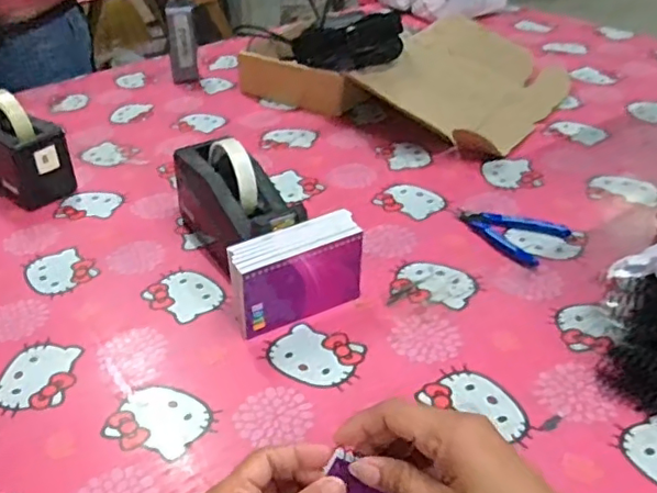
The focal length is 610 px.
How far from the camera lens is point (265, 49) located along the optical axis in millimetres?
1113

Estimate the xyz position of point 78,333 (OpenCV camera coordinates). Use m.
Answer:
(-0.249, 0.086, 0.574)

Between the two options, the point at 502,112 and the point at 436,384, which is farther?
the point at 502,112

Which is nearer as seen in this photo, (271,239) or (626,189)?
(271,239)

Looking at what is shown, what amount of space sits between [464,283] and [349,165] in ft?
0.933

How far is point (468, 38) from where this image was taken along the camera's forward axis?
1.138 meters

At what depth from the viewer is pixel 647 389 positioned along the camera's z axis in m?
0.539

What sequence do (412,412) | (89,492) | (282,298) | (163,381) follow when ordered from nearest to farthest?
(412,412) < (89,492) < (163,381) < (282,298)

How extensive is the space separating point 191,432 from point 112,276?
0.784ft

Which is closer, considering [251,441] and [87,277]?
[251,441]

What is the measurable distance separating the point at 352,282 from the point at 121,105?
637 mm

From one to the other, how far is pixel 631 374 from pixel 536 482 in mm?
281

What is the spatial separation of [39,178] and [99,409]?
38.2 centimetres

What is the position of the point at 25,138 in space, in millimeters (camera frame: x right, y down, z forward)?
(-382, -137, 735)

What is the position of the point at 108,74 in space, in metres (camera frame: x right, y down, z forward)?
(-0.434, -0.338, 1.176)

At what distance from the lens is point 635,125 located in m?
0.982

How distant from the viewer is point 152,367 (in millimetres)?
541

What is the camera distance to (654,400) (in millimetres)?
535

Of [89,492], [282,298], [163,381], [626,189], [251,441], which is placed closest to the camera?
[89,492]

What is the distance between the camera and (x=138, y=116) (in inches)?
39.54

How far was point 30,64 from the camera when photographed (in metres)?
1.249

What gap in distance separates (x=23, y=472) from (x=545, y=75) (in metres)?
1.005

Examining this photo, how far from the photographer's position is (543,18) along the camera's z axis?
4.714 ft
